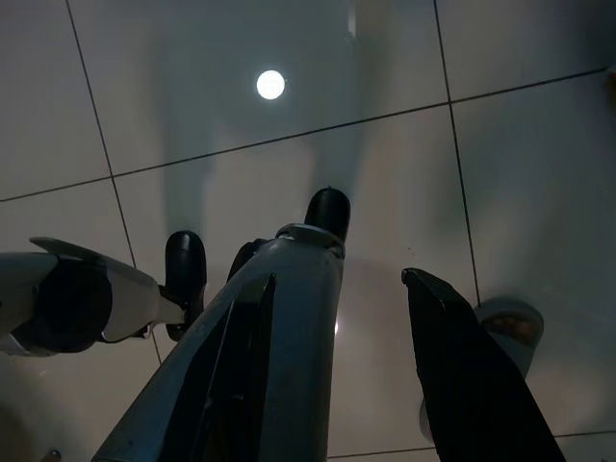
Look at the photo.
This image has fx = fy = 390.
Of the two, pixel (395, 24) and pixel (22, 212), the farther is pixel (22, 212).
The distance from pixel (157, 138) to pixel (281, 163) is 21.1 centimetres.
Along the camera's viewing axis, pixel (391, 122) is 58.3 centimetres out.
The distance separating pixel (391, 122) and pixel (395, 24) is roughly 13.8 centimetres.
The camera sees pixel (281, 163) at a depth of 61.2 centimetres.
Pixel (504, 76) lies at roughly 55.4 centimetres from the camera.
